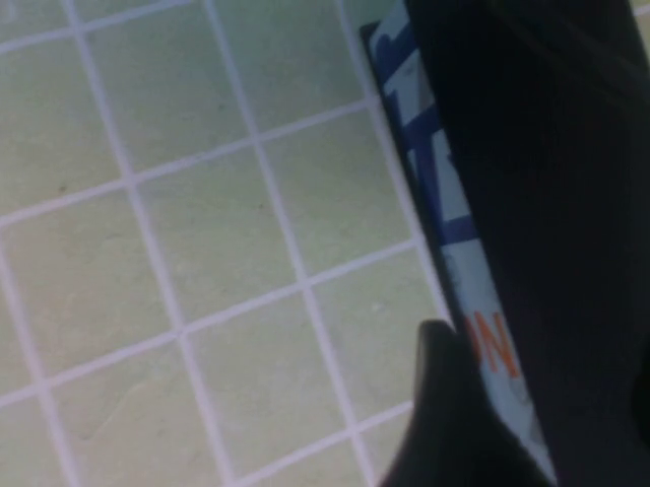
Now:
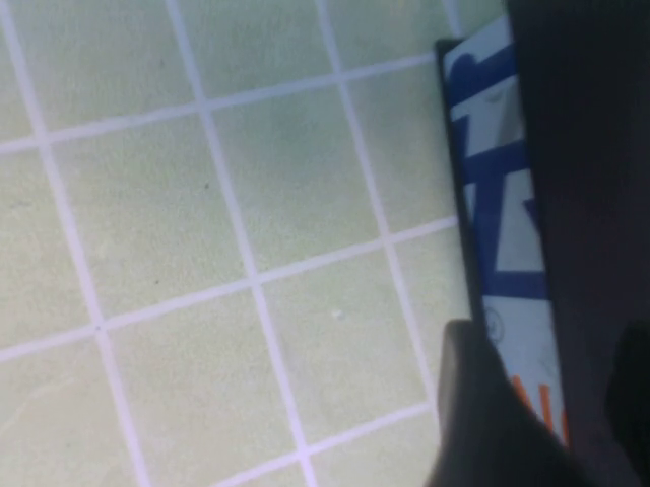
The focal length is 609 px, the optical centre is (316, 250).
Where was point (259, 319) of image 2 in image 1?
[311, 317]
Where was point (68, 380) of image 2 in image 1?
[159, 375]
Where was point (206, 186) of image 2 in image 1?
[260, 207]
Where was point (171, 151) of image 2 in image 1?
[229, 180]
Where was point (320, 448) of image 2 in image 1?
[369, 425]
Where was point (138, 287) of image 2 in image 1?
[210, 296]
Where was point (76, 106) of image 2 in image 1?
[151, 149]
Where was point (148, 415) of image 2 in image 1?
[225, 401]
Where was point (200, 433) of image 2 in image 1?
[268, 415]
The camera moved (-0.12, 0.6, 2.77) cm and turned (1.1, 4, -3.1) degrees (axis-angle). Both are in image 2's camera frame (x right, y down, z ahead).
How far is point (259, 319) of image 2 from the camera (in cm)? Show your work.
Match in image 1: (311, 317)
Lens distortion: small
With the camera's turn undone = (311, 317) rotated by (-1.1, -4, 3.1) degrees = (264, 328)
Shift in y = 328 − 319 = 9 px, too small to triangulate
Depth ≈ 16.0 cm
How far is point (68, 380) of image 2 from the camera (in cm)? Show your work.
Match in image 1: (159, 375)
Lens distortion: small
With the camera's turn undone = (159, 375) rotated by (-1.1, -4, 3.1) degrees = (105, 380)
Shift in x = 105 − 68 = 37 px
Pixels from centre = 105 − 316 = -211 px
Depth = (focal length × move right − pixels from centre × move ahead) / shift = (609 × (-0.12) − (-211) × 2.77) / 37 = (-73.08 − (-584.47)) / 37 = 511.39 / 37 = 13.8 cm
